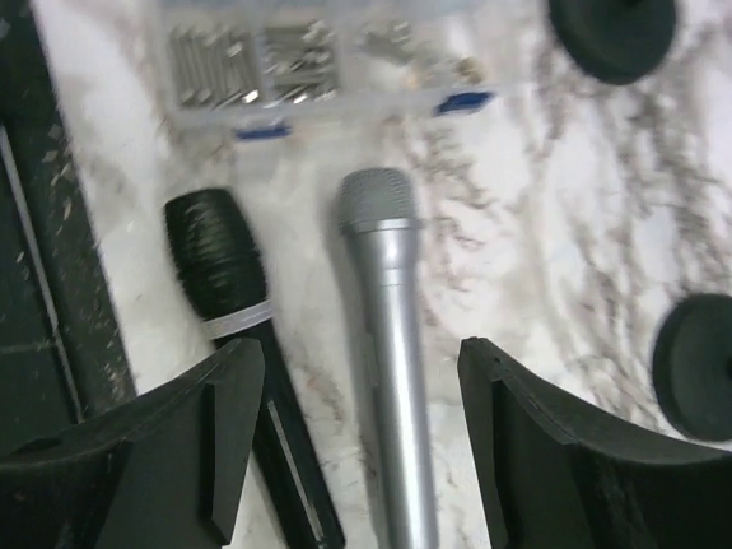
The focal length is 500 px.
Of the spot at (63, 366) and the spot at (508, 447), the camera is farther from the spot at (63, 366).
From the lens, the silver microphone located at (390, 345) is about 268 mm away.
From the silver microphone located at (390, 345) to the spot at (508, 447) it is 173 mm.
From the look of it, the spot at (130, 274) is 269 mm from the camera.
Of the pair the spot at (712, 8) and the spot at (506, 246), the one farther out is the spot at (712, 8).
A straight line from the spot at (712, 8) to the spot at (130, 274) would be 469 mm long.
